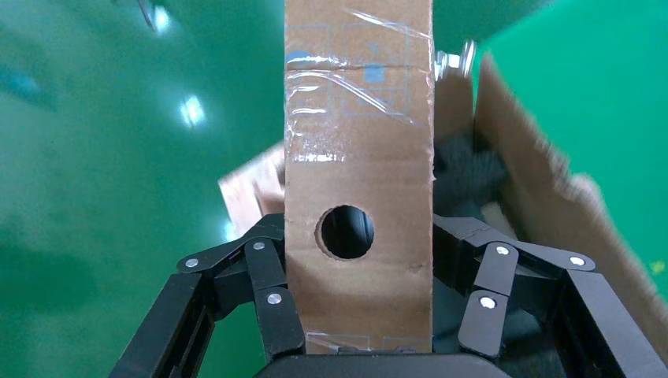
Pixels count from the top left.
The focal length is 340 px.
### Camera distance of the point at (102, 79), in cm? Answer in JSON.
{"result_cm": 63.0}

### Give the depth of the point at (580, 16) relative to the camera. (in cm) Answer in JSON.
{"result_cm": 49.8}

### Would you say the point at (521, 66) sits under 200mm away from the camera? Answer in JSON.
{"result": false}

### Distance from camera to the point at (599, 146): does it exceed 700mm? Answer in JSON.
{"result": false}

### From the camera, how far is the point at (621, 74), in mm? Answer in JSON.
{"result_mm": 471}

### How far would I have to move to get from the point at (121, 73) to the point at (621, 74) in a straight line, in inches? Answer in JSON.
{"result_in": 31.8}

